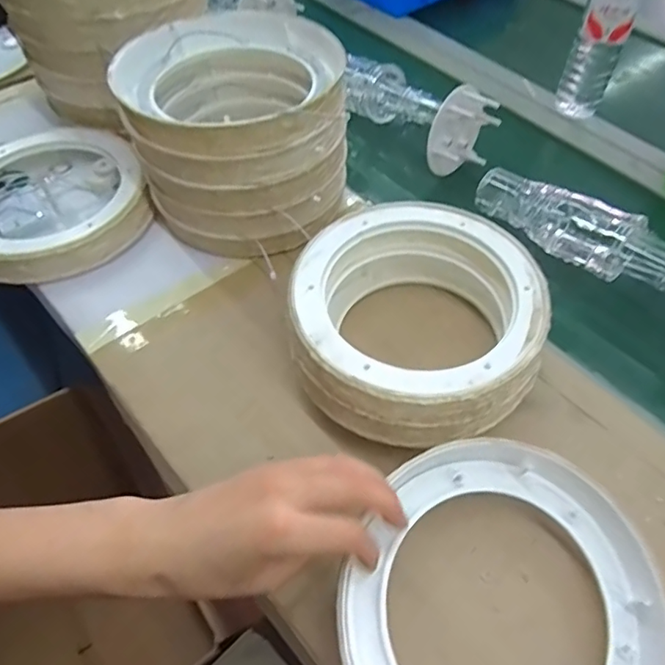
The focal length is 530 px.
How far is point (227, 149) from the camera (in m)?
0.486
